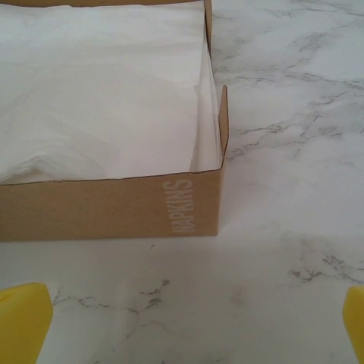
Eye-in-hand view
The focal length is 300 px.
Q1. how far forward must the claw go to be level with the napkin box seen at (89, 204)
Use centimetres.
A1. 4.8 centimeters.

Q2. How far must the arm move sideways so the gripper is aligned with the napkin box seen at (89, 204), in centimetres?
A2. 4.9 centimeters left.

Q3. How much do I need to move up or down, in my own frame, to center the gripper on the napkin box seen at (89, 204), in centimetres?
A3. 0.5 centimeters up.

